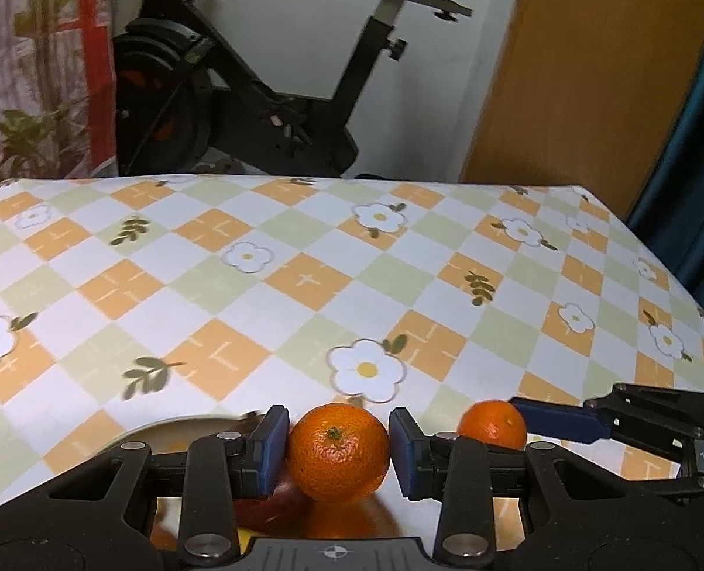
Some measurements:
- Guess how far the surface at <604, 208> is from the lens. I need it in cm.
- I'd say 61.2 cm.
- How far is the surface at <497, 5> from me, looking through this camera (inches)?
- Somewhere near 37.7 in.
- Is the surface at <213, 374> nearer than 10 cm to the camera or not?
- Nope.
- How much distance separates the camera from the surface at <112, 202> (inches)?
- It's roughly 15.5 in from the lens.
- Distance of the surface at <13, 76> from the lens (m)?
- It's roughly 0.579 m from the lens.
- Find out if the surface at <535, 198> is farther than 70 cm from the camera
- Nope.
